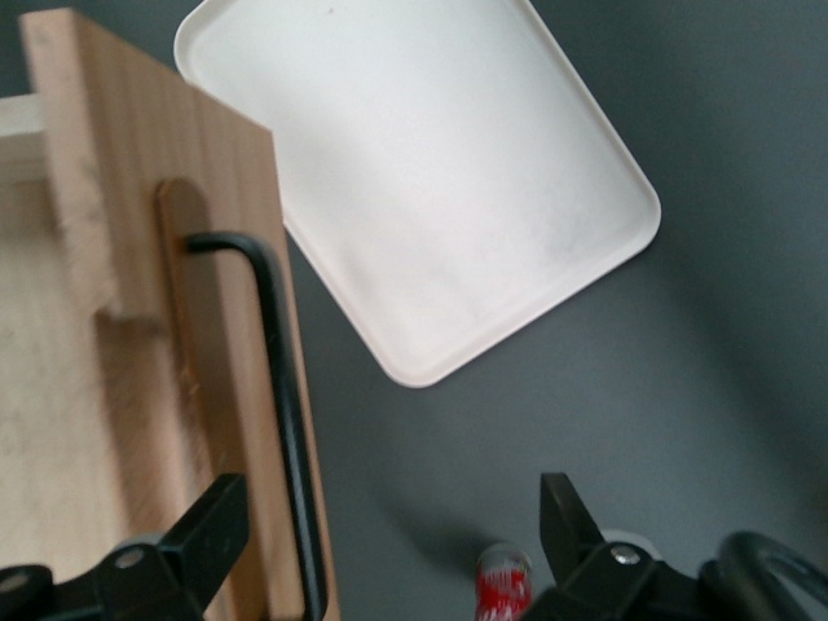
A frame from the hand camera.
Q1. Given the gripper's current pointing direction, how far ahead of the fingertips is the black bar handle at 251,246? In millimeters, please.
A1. Looks like 21 mm.

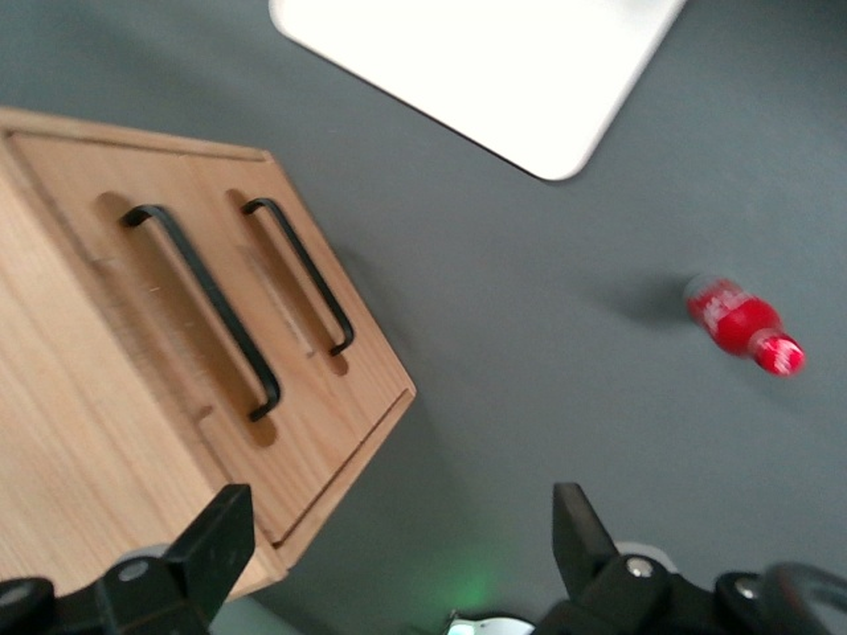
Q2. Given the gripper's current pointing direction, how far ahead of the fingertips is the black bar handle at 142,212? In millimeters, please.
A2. Looks like 202 mm.

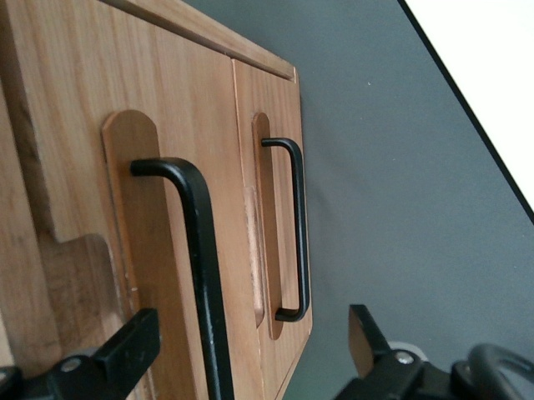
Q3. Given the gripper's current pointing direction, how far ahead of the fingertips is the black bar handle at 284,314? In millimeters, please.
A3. Looks like 139 mm.

